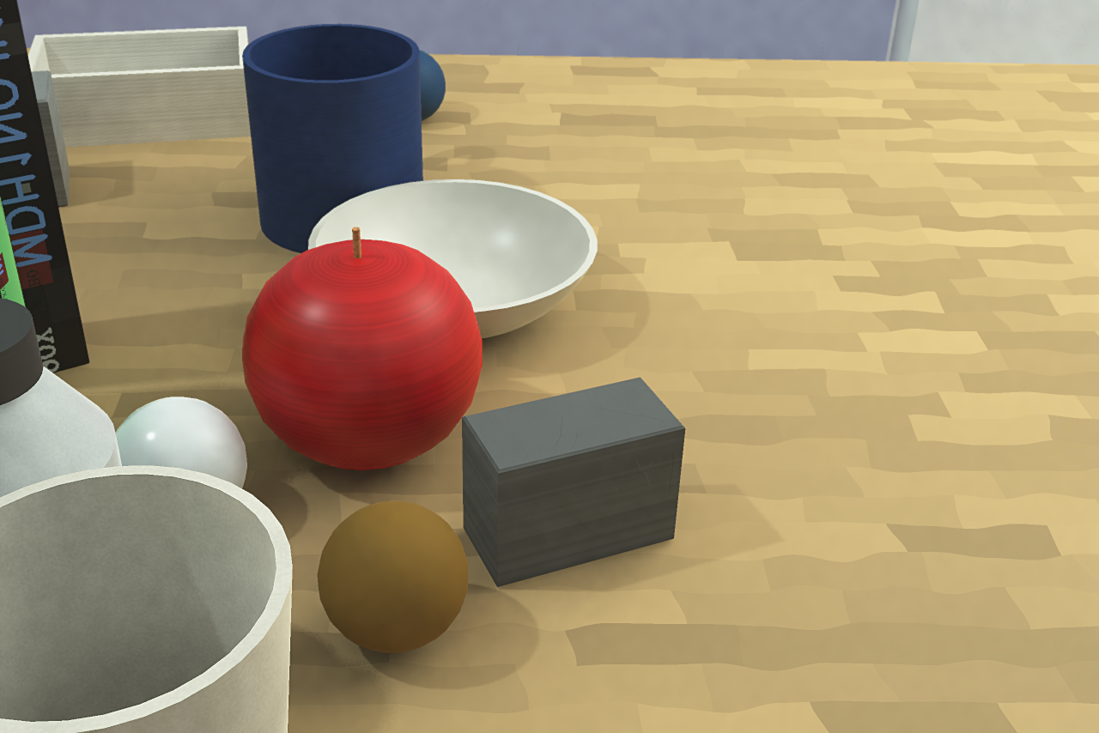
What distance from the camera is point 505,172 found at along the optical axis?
0.649 metres

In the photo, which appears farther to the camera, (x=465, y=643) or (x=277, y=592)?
(x=465, y=643)

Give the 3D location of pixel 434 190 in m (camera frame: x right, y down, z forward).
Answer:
(-0.051, -0.078, 0.564)

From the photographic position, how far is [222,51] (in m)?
0.715

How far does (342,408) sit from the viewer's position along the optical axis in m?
0.397

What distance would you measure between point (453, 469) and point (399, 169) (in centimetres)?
17.5

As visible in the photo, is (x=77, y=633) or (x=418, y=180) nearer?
(x=77, y=633)

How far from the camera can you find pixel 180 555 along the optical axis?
0.275 meters

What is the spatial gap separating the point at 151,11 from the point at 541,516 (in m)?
3.131

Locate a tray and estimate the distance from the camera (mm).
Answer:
(147, 93), 655 mm

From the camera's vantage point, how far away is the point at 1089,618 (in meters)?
0.388

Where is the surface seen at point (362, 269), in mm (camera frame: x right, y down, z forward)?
(-60, -31, 407)

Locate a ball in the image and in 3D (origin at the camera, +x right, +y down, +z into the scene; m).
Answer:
(392, 577), at (-0.042, 0.057, 0.343)

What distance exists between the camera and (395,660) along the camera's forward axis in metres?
0.366

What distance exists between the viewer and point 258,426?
46.0cm

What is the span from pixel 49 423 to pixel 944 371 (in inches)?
13.44

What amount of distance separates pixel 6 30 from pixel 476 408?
20.4cm

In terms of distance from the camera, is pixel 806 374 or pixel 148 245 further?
pixel 148 245

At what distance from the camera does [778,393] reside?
48.7 cm
